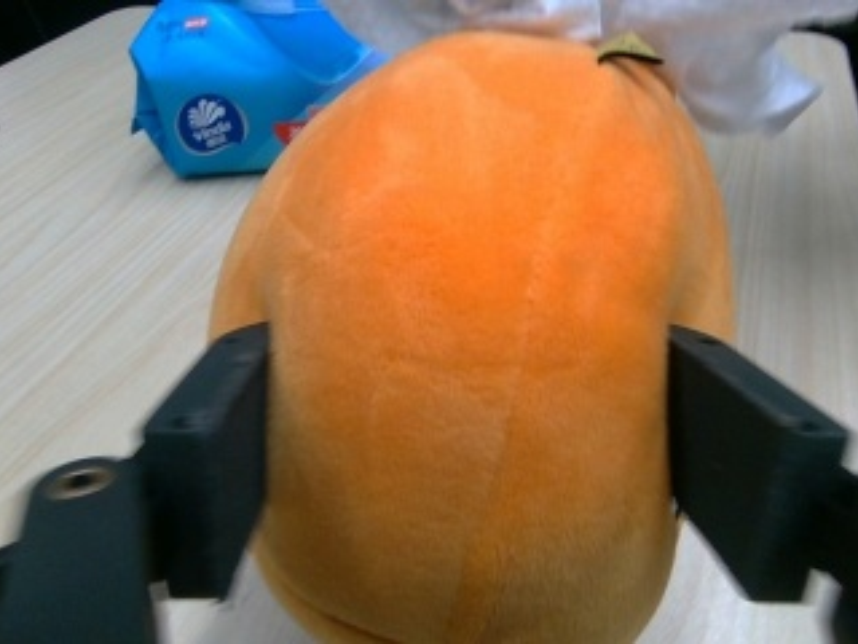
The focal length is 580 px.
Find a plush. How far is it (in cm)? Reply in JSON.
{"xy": [473, 269], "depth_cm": 7.6}
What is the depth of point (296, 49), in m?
0.267
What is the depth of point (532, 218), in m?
0.079
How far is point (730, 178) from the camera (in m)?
0.269
